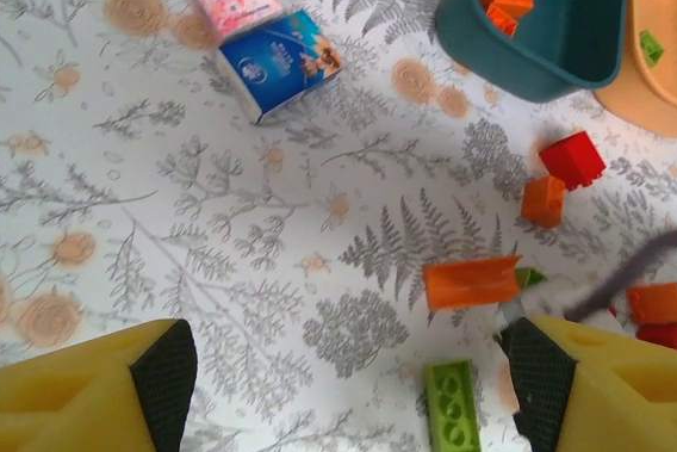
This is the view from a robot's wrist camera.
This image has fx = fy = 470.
Query: If the items were listed from top to bottom as they appear in the image, would the studs-up orange brick @ 545,192 come before the green brick @ 454,433?
Options: yes | no
Result: yes
Query: To line up the gripper with the studs-up orange brick @ 545,192, which way, right or left, should the studs-up orange brick @ 545,192 be moved in the camera's view?
Options: right | left
Result: left
Query: In a selfie-style mirrored version of this photo, is the green brick @ 454,433 on the left side?
Options: no | yes
Result: yes
Query: Suppose the planner mirrors the frame horizontally. Which side, left or right, holds the green brick @ 454,433?
Options: right | left
Result: left
